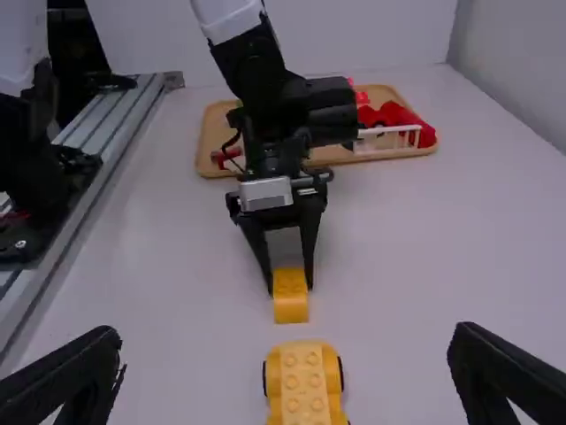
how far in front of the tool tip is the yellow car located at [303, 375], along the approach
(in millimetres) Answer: 105
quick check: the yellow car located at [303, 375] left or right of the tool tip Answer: right
